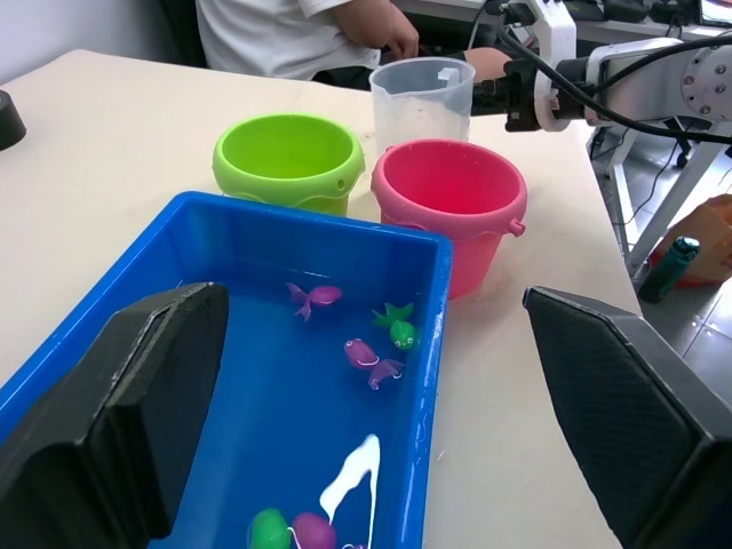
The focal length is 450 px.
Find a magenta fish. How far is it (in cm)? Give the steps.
Position in the image: (361, 357)
Opposite edges: (345, 352), (389, 377)
Size in pixels = √((389 - 345)² + (377 - 352)²) = 51 px
Actual size ≈ 3.4 cm
Depth = focal length · actual size / size in pixels = 450 · 3.4 / 51 = 30.0 cm
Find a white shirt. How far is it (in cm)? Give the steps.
Position in the image: (283, 39)
Opposite edges: (201, 40), (348, 40)
Size in pixels = 348 - 201 = 147 px
Actual size ≈ 29.4 cm
Depth = focal length · actual size / size in pixels = 450 · 29.4 / 147 = 90.0 cm
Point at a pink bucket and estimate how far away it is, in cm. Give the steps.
Position in the image: (453, 189)
Opposite edges: (402, 144), (497, 248)
Size in pixels = √((497 - 402)² + (248 - 144)²) = 141 px
Actual size ≈ 11.5 cm
Depth = focal length · actual size / size in pixels = 450 · 11.5 / 141 = 36.7 cm
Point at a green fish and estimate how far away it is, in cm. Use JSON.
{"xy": [403, 332], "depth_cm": 29.6}
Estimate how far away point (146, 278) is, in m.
0.294
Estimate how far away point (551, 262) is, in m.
0.414
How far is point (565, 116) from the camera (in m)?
0.389
